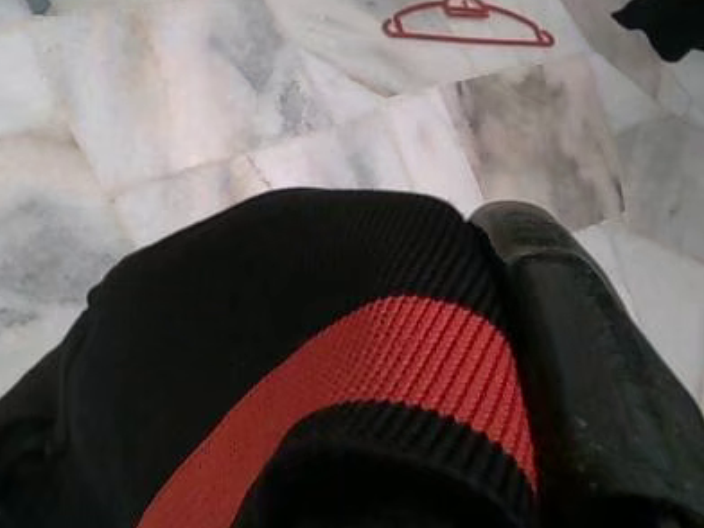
> What depth would a depth sensor at the camera report for the point at 387,246, in metres? Just the number.
0.073
> Quick one: depth of the point at 29,63, in metres? Just the number.
0.901
> How far does the point at 139,101 lie from the point of view of this shot, in metres? Just the number.
0.940
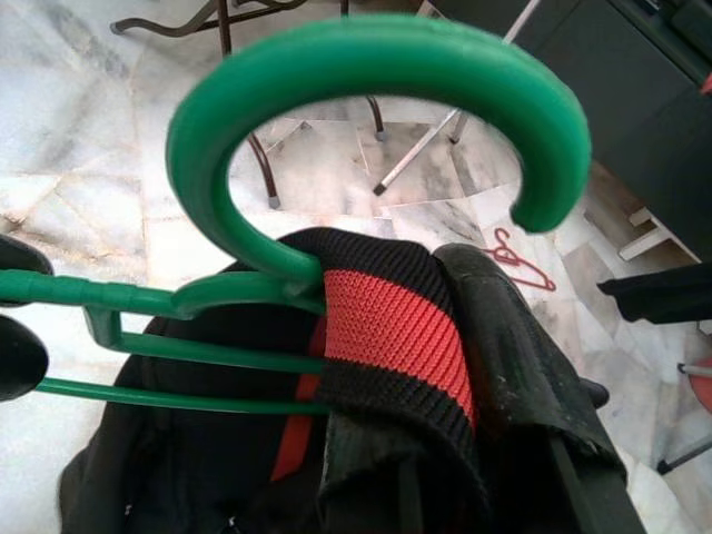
> What depth would a depth sensor at the camera report for the green hook located at 378,57, in metres? Just the number.
0.061
> Quick one: depth of the point at 78,289, in metres? Just the number.
0.095
> How far does the point at 574,322 lie from the point of view of this shot, in metres? Just the number.
1.326
